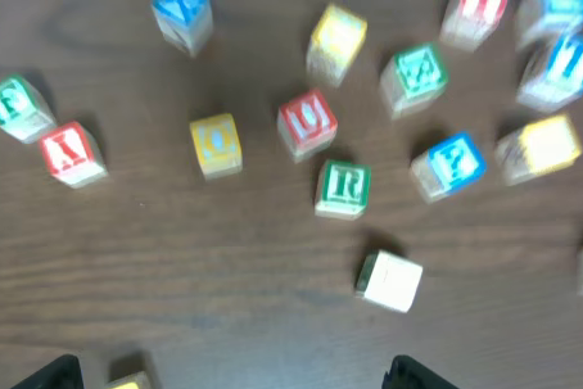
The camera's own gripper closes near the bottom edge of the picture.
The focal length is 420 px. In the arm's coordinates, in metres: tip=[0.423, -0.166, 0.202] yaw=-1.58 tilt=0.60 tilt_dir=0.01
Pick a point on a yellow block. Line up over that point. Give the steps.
Yellow block: at (551, 143)
Spot straight below the gripper: (232, 318)
Gap right in the image ≈ 0.208 m
Gap up in the image ≈ 0.117 m
Image right, in the arm's axes = (cos(yaw), sin(yaw)) = (cos(-1.58), sin(-1.58)) = (-0.009, -1.000)
Image up, in the arm's axes = (-sin(yaw), cos(yaw)) = (1.000, -0.009)
Move = gap right × image right + gap up × image up = 0.208 × (-0.009, -1.000) + 0.117 × (1.000, -0.009) = (0.115, -0.209) m
Target = tip + move = (0.423, -0.166) + (0.115, -0.209) = (0.538, -0.375) m
Length of the move = √(0.115² + (-0.209)²) = 0.239 m
Already lined up (within 0.02 m)? 0.239 ≥ 0.02, so no
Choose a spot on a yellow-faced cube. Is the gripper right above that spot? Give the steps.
Yellow-faced cube: at (215, 134)
Spot straight below the gripper: (232, 318)
Gap right in the image ≈ -0.012 m
Gap up in the image ≈ 0.124 m
Image right, in the arm's axes = (cos(yaw), sin(yaw)) = (cos(-1.58), sin(-1.58)) = (-0.009, -1.000)
Image up, in the arm's axes = (-sin(yaw), cos(yaw)) = (1.000, -0.009)
Move = gap right × image right + gap up × image up = -0.012 × (-0.009, -1.000) + 0.124 × (1.000, -0.009) = (0.124, 0.011) m
Target = tip + move = (0.423, -0.166) + (0.124, 0.011) = (0.547, -0.155) m
Length of the move = √(0.124² + 0.011²) = 0.124 m
Lined up (within 0.02 m)? 0.124 ≥ 0.02, so no
